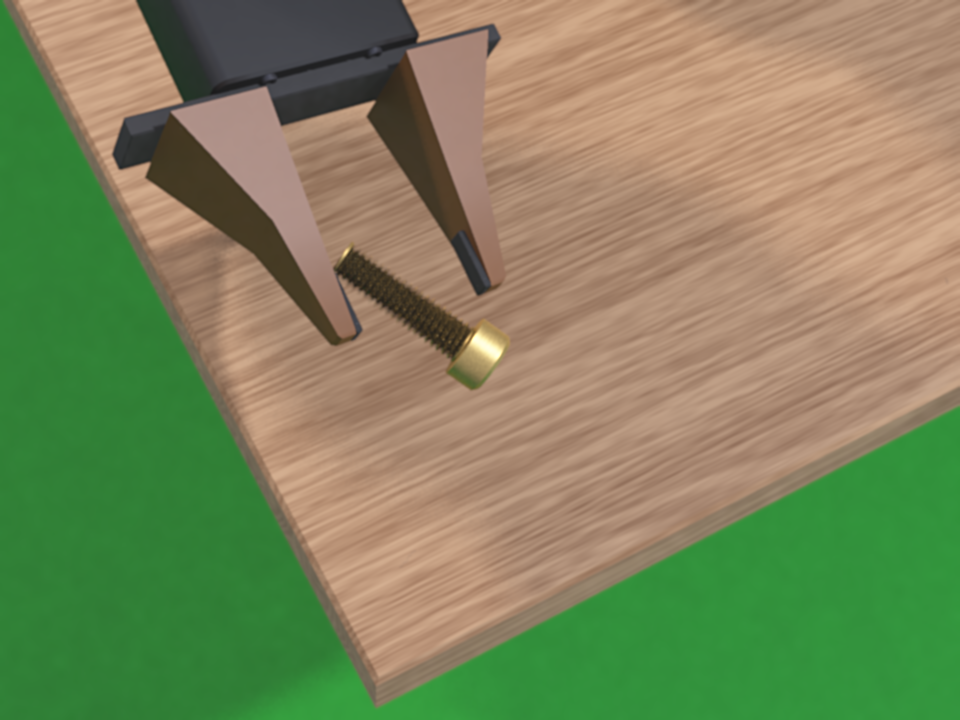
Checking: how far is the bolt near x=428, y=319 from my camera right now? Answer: 17.0 inches
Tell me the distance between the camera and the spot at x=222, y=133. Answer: 16.3 inches
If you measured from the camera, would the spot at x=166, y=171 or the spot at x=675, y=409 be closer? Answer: the spot at x=166, y=171
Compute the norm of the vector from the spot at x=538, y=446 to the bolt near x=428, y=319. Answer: 5.5 inches
